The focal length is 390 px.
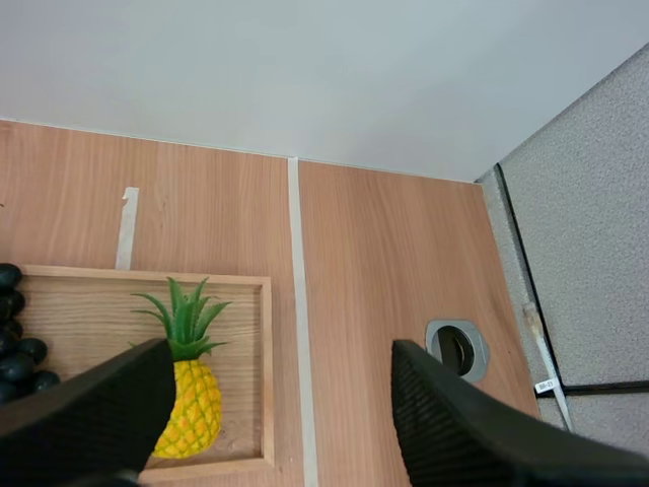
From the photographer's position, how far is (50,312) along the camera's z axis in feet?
1.023

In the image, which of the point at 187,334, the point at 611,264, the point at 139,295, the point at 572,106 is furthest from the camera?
the point at 572,106

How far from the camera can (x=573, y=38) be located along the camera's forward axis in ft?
1.098

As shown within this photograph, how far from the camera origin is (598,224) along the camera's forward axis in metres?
0.390

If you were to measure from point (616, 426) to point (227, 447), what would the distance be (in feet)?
1.197

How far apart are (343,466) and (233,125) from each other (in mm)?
342

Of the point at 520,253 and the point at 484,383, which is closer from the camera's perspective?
the point at 484,383

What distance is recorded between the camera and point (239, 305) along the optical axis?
365mm

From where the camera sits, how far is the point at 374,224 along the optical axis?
46.2 centimetres

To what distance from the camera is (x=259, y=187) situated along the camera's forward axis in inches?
16.91

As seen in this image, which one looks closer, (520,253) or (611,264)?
(611,264)

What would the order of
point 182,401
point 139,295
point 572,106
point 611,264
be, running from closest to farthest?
point 182,401 → point 139,295 → point 611,264 → point 572,106

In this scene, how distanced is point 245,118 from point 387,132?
153 mm

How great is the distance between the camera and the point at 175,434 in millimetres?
260

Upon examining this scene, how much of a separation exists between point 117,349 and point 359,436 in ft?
0.743

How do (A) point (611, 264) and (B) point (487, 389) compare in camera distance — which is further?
(B) point (487, 389)

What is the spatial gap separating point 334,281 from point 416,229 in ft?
0.434

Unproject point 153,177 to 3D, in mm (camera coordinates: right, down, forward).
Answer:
(-175, -71, 394)

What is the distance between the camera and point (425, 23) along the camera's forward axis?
0.309 metres

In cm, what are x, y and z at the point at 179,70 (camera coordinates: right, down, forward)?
(-12.5, -15.0, 33.1)

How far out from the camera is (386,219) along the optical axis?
0.470 metres

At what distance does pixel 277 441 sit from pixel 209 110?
31.2 cm

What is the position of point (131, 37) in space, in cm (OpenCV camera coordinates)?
(-15.0, -16.2, 29.9)
